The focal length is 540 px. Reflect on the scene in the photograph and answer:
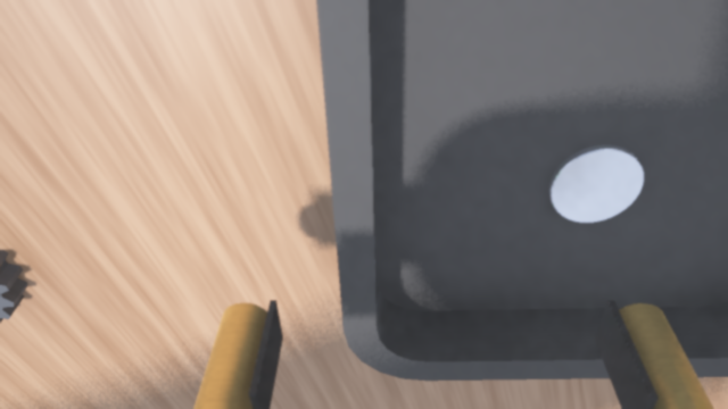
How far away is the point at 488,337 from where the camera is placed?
5.44 inches

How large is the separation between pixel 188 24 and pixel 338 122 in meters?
0.036

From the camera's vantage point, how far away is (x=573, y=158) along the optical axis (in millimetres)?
115

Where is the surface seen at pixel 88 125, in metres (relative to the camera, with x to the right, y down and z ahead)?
(-0.059, -0.017, 0.116)

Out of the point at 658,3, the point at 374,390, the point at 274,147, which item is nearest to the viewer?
the point at 658,3

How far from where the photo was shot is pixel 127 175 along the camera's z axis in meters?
0.124

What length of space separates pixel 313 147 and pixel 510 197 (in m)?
0.046

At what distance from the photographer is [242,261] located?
5.50 inches

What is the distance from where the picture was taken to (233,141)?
118mm

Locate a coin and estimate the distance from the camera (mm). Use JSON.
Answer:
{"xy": [596, 183], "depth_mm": 118}

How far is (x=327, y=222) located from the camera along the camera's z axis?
0.132 meters

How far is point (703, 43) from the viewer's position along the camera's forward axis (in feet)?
0.332

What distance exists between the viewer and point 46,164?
0.122 meters

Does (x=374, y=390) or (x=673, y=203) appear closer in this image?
(x=673, y=203)

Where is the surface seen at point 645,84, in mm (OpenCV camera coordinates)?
(55, -23, 106)

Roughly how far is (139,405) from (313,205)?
104 millimetres

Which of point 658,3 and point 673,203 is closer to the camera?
point 658,3

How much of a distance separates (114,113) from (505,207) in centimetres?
8.8

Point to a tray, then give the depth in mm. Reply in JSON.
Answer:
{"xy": [491, 168], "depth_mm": 118}
